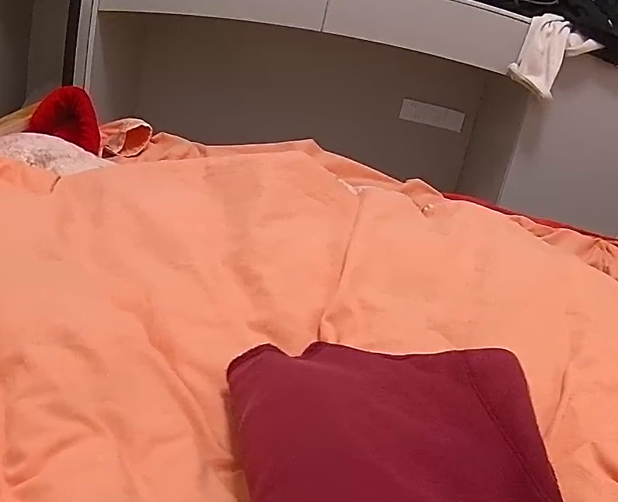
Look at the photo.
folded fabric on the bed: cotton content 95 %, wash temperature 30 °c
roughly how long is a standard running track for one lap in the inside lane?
one lap of a standard track is 400 metres.
depth from camera for the orange duvet at x=5, y=303
Measure in inches. Round it.
17
Work out whether the point at x=383, y=476 or the point at x=125, y=25 is the more distant one.
point at x=125, y=25
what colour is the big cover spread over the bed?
light orange
Please compare the point at x=52, y=472 and the point at x=555, y=118 and say which is nearer to the camera.
point at x=52, y=472
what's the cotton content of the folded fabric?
95 %
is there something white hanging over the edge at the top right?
yes, a white cloth is hanging over the edge there.
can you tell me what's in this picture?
a bed with a rumpled cover and a folded piece of fabric lying on it, with a wall unit behind.
